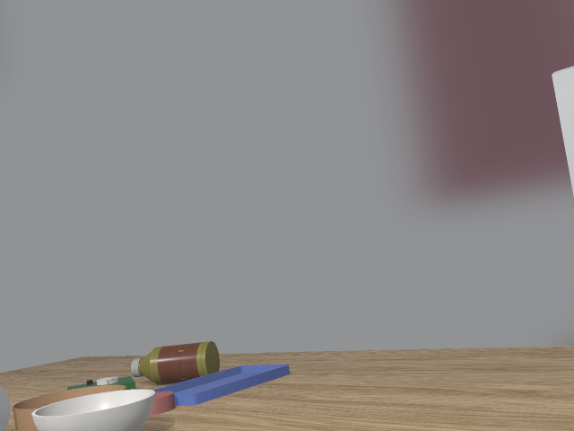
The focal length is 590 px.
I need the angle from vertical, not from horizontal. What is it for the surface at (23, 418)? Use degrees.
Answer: roughly 5°
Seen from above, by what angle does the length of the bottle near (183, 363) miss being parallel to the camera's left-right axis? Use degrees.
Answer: roughly 14°
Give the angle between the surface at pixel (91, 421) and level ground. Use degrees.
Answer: roughly 74°
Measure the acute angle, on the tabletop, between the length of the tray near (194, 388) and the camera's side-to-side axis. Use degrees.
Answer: roughly 52°
